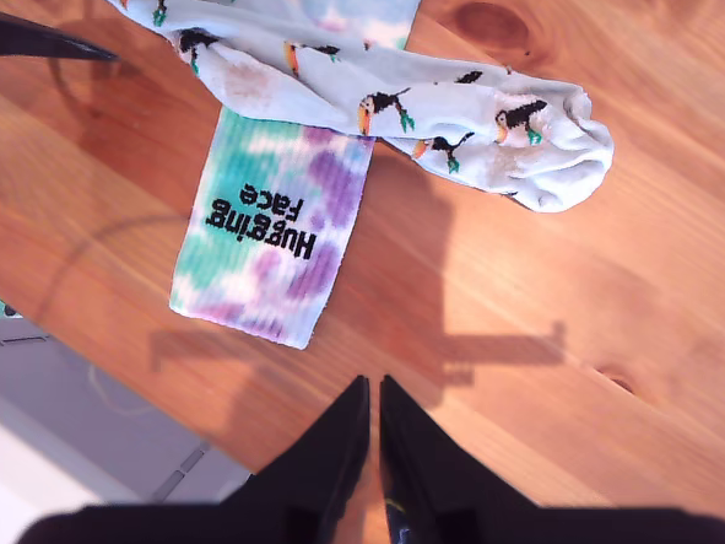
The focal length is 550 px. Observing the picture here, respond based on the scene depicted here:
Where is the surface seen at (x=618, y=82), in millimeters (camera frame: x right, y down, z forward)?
(114, -84, 248)

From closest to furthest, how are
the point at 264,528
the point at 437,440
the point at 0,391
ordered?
the point at 264,528
the point at 437,440
the point at 0,391

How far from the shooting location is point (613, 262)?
0.250 metres

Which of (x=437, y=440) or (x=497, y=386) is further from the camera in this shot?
(x=497, y=386)

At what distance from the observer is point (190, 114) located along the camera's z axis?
10.48 inches

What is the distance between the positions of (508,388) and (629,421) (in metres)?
0.055

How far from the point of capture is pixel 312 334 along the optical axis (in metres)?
0.257

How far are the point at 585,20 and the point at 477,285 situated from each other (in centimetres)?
12.7

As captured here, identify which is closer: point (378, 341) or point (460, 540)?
point (460, 540)

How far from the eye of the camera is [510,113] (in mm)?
233

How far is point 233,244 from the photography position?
256 mm

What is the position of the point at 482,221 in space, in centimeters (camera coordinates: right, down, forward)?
(5.5, -2.3, 25.5)

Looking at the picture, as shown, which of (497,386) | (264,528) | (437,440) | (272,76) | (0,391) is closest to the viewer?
(264,528)

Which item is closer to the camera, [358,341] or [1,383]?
[358,341]

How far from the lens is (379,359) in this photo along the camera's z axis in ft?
0.854

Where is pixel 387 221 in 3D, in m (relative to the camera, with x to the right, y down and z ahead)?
(0.011, -0.023, 0.259)

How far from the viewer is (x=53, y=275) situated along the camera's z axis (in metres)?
0.274

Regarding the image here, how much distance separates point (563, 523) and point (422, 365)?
0.672 ft

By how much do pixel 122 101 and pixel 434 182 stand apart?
0.155 m

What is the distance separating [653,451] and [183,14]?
11.06 inches

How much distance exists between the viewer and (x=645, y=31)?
24.7 cm

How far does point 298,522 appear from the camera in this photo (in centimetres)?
6.0

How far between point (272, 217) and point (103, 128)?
9.5cm
